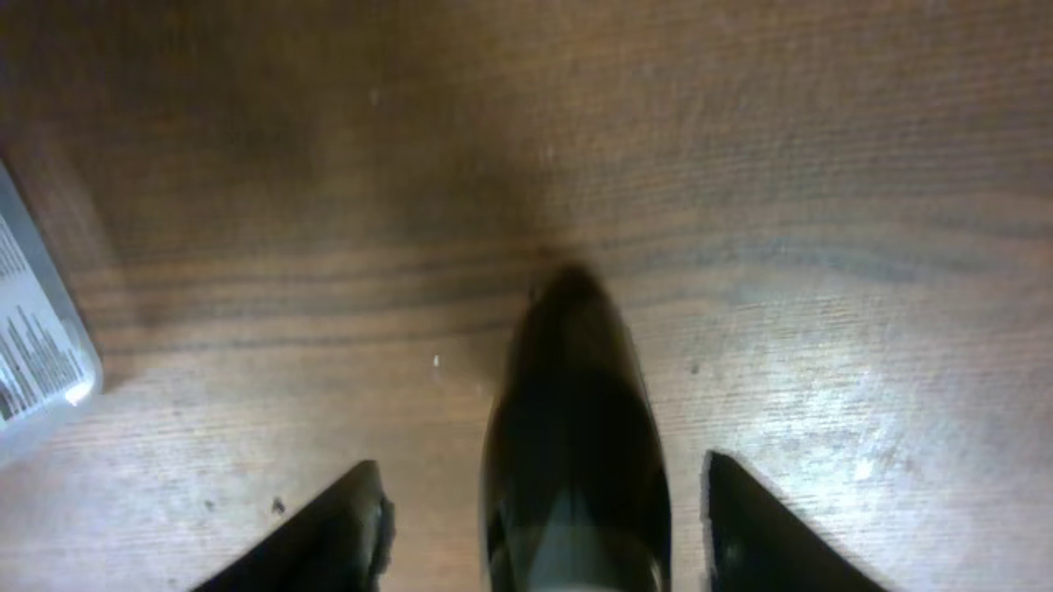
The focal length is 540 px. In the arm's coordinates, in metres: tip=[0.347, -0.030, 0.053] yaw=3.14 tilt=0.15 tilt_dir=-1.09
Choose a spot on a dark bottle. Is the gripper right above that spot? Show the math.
Dark bottle: at (576, 485)
Spot straight below the gripper: (537, 350)
Offset right in the image ≈ 0.010 m
Offset up in the image ≈ 0.011 m, after correcting for the viewing angle (in raw pixels, the point is below the landing spot)
Image right, in the arm's axes = (cos(yaw), sin(yaw)) = (cos(3.14), sin(3.14)) = (-1.000, 0.002)
Image up, in the arm's axes = (-sin(yaw), cos(yaw)) = (-0.002, -1.000)
Move = offset right × image right + offset up × image up = 0.010 × (-1.000, 0.002) + 0.011 × (-0.002, -1.000) = (-0.010, -0.011) m
Target = tip + move = (0.347, -0.030) + (-0.010, -0.011) = (0.337, -0.041) m
Length of the move = √((-0.010)² + (-0.011)²) = 0.015 m
Lined up (within 0.02 m)? 0.015 < 0.02, so yes
